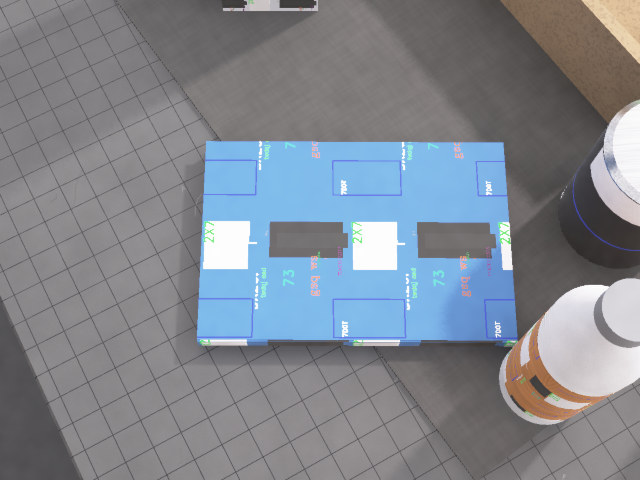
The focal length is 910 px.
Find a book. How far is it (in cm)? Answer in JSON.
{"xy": [355, 245], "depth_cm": 59.7}
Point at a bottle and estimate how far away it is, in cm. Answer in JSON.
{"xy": [575, 353], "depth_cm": 44.8}
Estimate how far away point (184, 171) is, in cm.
63.1
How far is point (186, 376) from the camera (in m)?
0.583
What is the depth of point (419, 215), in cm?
60.5
